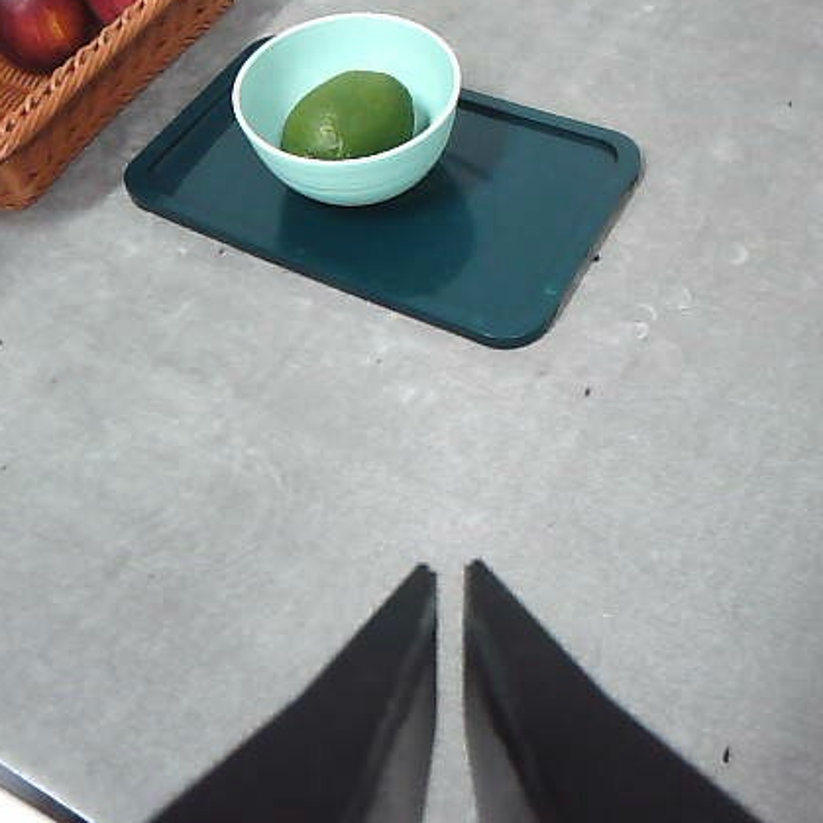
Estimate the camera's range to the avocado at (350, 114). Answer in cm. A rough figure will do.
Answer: Around 46 cm.
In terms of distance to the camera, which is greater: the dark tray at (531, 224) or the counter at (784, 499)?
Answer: The dark tray, by depth.
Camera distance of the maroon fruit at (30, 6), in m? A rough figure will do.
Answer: 0.52 m from the camera.
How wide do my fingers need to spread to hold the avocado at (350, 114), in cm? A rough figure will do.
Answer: Something like 7 cm.
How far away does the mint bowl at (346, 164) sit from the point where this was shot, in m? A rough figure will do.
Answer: 0.43 m, roughly.
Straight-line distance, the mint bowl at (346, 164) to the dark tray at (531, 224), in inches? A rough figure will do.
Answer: Just about 4 in.
